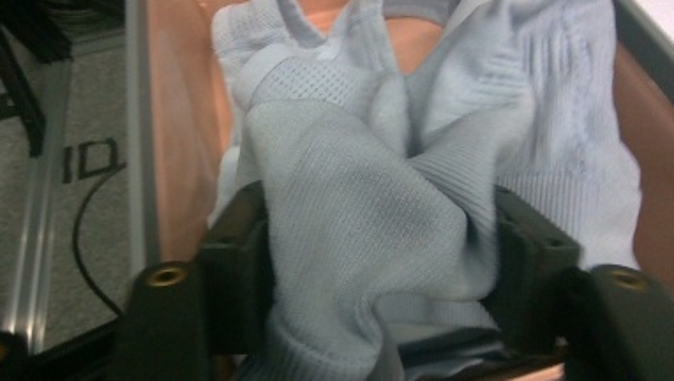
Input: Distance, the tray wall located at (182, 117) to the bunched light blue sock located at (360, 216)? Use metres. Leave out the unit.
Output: 0.131
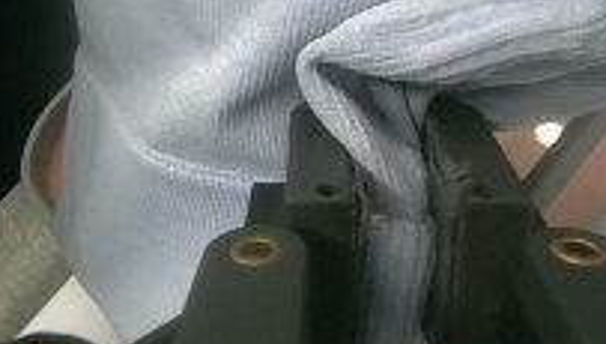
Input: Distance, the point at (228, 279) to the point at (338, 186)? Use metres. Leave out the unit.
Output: 0.020
